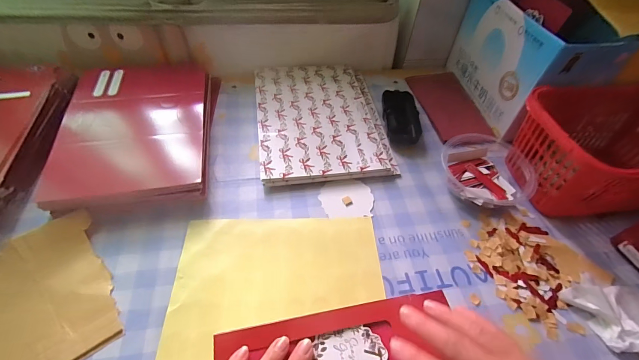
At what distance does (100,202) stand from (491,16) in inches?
23.44

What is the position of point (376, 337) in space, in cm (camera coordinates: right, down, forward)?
(5.3, 14.7, 29.1)

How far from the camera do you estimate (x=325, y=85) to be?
0.538 meters

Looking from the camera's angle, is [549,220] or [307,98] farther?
[307,98]

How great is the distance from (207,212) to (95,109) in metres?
0.235

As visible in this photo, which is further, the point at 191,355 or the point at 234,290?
the point at 234,290

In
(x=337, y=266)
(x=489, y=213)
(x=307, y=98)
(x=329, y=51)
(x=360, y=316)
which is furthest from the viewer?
(x=329, y=51)

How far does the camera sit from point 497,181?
0.421 meters

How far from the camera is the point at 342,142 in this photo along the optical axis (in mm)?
451

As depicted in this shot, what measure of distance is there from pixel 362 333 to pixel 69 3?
2.047 ft

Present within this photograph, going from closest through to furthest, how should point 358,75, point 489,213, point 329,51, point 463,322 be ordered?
point 463,322, point 489,213, point 358,75, point 329,51

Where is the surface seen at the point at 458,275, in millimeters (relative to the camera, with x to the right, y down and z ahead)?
(156, 107, 348)

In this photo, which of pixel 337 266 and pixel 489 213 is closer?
pixel 337 266

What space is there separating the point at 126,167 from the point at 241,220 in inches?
7.67

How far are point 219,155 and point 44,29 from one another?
34.4 centimetres

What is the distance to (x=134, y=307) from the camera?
1.010 feet

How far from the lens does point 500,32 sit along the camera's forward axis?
0.458 m

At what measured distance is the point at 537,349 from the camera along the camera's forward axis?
0.991 ft

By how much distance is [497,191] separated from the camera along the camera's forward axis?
1.294 ft

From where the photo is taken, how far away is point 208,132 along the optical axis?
47.1cm

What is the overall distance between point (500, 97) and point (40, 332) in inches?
24.53

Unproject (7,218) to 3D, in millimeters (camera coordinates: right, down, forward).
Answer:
(-361, 44, 360)

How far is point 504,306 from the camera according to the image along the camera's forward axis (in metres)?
0.327
